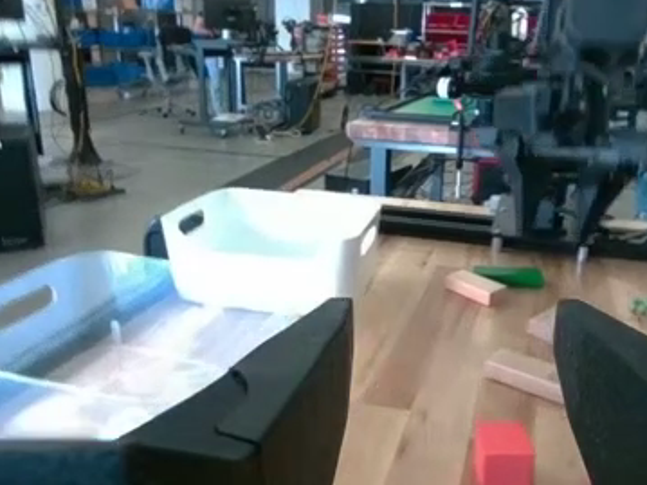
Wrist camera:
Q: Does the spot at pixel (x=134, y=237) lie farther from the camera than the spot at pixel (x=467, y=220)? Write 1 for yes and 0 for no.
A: 1
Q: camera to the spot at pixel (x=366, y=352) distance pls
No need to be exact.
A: About 50 cm
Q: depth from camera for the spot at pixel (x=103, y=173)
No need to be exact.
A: About 384 cm
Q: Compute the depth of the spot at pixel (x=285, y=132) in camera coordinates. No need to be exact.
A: About 476 cm
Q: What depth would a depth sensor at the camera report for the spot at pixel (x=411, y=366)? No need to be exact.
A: About 48 cm
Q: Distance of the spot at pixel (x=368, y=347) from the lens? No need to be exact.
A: About 51 cm
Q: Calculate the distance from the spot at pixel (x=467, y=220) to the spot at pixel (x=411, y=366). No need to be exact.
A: About 38 cm
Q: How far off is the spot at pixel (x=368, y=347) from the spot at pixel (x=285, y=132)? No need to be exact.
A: About 438 cm
